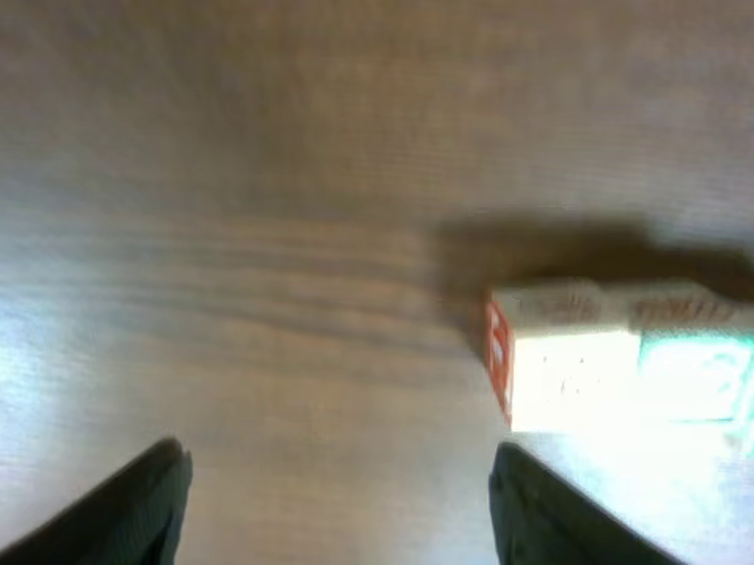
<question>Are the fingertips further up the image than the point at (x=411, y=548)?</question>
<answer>yes</answer>
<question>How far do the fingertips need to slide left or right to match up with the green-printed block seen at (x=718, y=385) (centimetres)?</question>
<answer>right by 9.6 centimetres</answer>
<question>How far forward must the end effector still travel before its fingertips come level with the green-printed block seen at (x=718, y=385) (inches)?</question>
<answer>1.3 inches</answer>
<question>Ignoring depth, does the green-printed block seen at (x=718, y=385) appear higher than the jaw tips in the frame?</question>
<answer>yes</answer>
